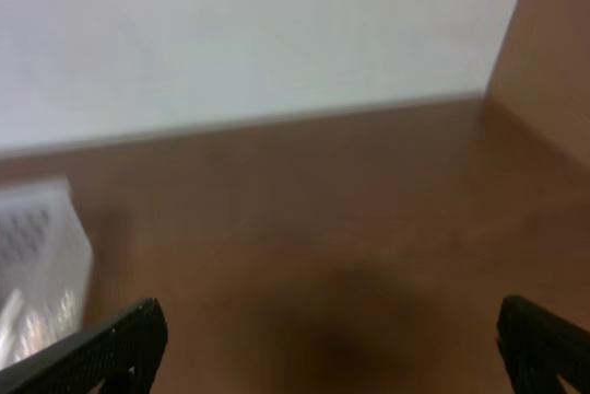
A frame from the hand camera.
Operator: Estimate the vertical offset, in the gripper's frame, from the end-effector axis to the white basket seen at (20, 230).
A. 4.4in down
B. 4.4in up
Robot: A. 4.4in down
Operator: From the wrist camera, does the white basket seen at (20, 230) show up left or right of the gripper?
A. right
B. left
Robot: B. left
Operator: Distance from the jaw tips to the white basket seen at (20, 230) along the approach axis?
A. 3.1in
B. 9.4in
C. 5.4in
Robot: B. 9.4in
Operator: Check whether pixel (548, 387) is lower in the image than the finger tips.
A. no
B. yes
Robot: B. yes
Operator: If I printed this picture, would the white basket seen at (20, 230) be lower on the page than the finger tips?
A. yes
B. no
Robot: B. no
